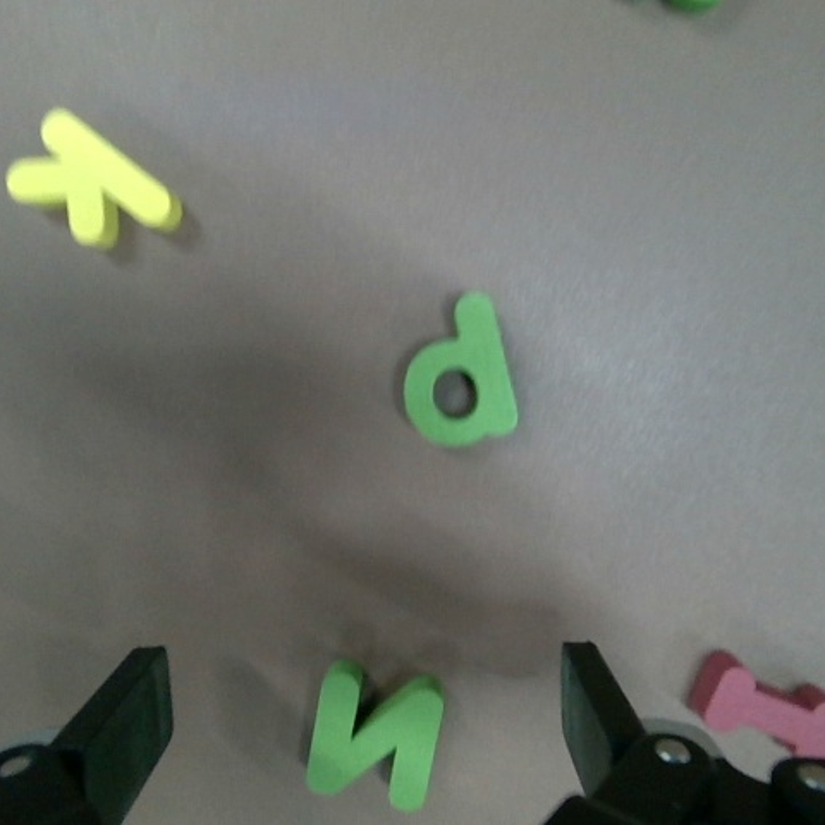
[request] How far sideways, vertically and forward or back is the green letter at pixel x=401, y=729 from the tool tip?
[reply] Right: 0.8 cm / down: 1.3 cm / back: 0.9 cm.
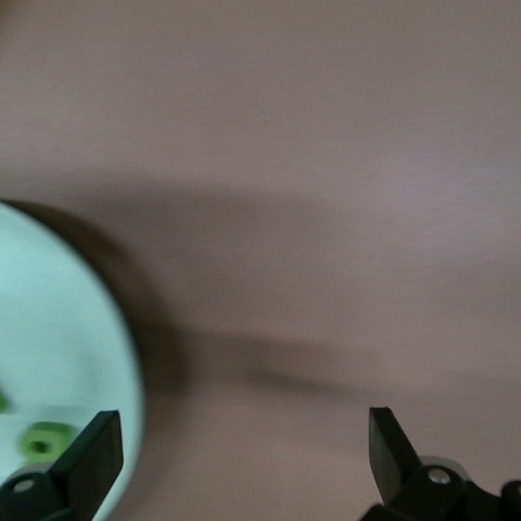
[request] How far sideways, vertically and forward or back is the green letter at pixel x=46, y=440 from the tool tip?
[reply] Left: 10.7 cm / down: 3.9 cm / forward: 5.0 cm.
